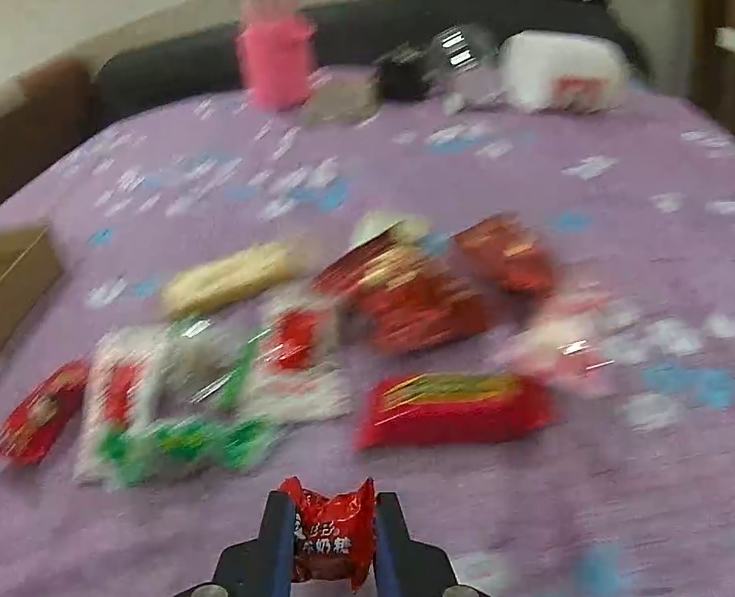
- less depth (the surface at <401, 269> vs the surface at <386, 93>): the surface at <401, 269>
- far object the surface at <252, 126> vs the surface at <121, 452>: the surface at <252, 126>
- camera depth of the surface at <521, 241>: 0.203 m
